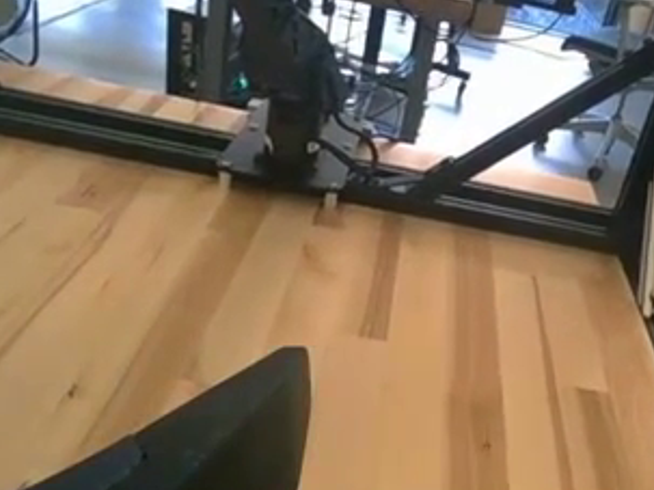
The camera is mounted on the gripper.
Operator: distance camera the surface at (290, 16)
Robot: 63.4 centimeters
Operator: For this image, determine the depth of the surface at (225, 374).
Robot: 50.5 centimeters
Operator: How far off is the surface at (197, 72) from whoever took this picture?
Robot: 270.7 centimeters
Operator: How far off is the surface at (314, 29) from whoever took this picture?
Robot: 66.7 centimeters
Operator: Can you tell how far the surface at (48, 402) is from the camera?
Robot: 46.8 centimeters
